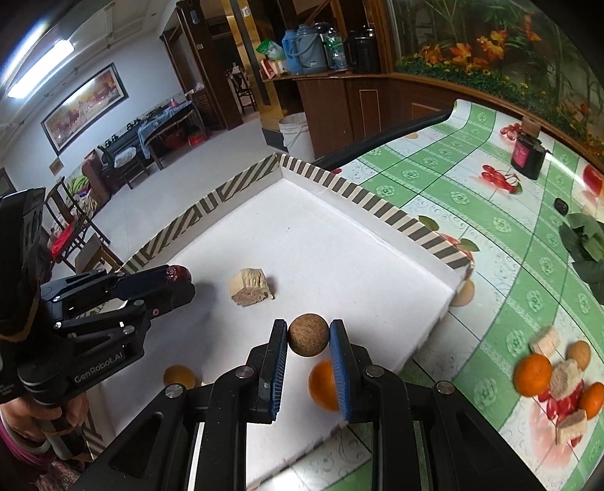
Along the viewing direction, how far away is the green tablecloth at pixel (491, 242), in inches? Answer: 6.6 in
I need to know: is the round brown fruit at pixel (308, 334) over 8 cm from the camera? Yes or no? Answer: Yes
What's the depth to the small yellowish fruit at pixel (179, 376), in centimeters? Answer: 13.6 cm
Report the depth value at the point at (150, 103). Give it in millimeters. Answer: 2862 mm
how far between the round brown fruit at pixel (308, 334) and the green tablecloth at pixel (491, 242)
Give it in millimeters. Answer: 194 mm
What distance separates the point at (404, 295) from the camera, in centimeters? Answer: 15.8 cm
